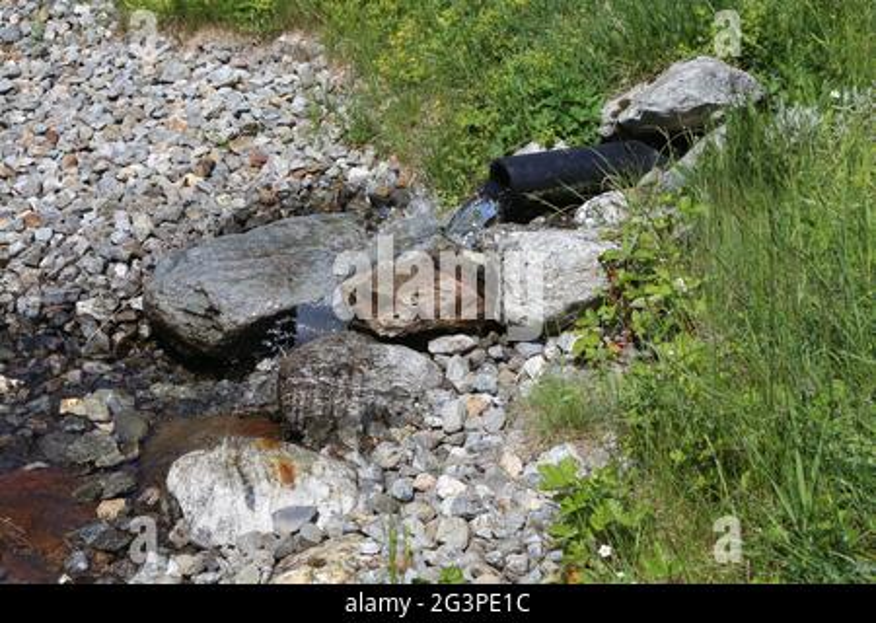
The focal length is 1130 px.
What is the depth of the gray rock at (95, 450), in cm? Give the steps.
Opposite edges: (66, 448), (124, 457)
Physical size ≈ 27.6 cm
Apparent size = √((124 − 66)² + (457 − 448)²) = 59 px
Depth = focal length × physical size ÷ apparent size = 1130 × 27.6 ÷ 59 = 528.6 cm
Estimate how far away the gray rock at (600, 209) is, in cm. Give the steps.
Opposite edges: (573, 219), (628, 205)
Physical size ≈ 29.5 cm
Apparent size = √((628 − 573)² + (219 − 205)²) = 57 px
Depth = focal length × physical size ÷ apparent size = 1130 × 29.5 ÷ 57 = 584.8 cm
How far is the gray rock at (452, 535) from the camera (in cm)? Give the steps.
Opposite edges: (435, 534), (470, 533)
Physical size ≈ 12.9 cm
Apparent size = √((470 − 435)² + (534 − 533)²) = 35 px
Depth = focal length × physical size ÷ apparent size = 1130 × 12.9 ÷ 35 = 416.5 cm
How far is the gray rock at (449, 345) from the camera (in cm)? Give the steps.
Opposite edges: (427, 347), (478, 342)
Physical size ≈ 24.5 cm
Apparent size = √((478 − 427)² + (347 − 342)²) = 51 px
Depth = focal length × physical size ÷ apparent size = 1130 × 24.5 ÷ 51 = 542.8 cm
